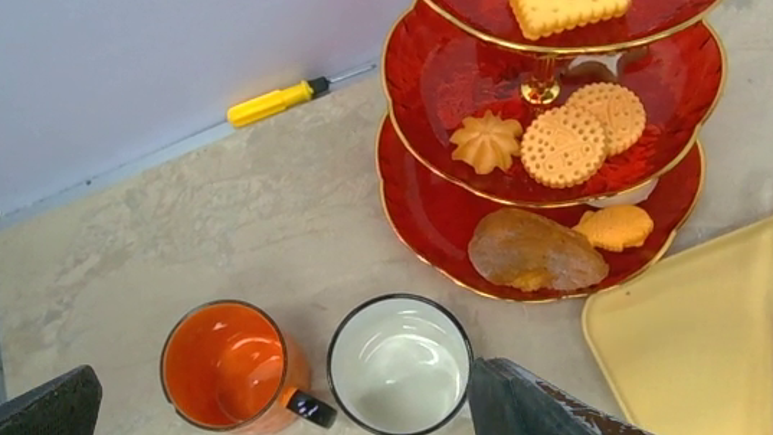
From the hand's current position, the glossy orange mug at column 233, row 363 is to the left.
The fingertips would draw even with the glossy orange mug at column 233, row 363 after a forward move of 19.5cm.
